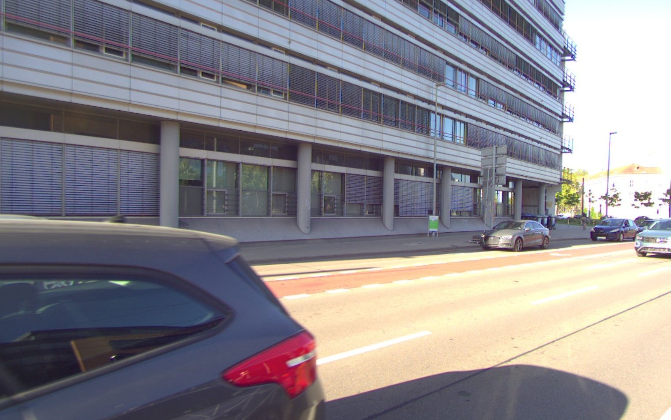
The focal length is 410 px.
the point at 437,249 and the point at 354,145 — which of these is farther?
the point at 354,145

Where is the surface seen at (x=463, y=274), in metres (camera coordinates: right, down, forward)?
(3.31, 1.60, 10.47)

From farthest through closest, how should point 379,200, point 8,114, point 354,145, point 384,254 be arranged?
point 379,200, point 354,145, point 384,254, point 8,114

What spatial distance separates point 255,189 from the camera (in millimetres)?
17679

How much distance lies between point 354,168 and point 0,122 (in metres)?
13.9

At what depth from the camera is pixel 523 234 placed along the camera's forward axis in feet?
60.0

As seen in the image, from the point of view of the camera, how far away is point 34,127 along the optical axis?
1253 cm

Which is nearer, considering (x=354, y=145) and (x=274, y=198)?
(x=274, y=198)

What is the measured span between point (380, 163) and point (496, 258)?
9.99 metres

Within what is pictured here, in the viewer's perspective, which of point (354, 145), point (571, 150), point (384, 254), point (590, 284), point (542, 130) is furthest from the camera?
point (571, 150)

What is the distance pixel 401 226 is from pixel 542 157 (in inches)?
811

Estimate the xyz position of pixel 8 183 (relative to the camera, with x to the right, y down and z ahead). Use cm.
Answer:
(-927, -72, 1208)

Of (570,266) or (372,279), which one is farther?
(570,266)

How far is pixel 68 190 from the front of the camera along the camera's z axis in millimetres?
13032

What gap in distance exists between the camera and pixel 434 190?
78.6 ft

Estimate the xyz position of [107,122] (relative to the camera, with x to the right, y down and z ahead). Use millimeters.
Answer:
(-7451, -2760, 13860)

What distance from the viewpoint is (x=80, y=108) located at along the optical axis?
1310 cm

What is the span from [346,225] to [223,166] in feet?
21.9

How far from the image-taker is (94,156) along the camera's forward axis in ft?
44.2

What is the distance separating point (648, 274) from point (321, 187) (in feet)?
43.7

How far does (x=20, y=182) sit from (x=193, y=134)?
18.0 ft

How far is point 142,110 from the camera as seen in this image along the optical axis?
1341cm

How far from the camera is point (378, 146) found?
21.2 m
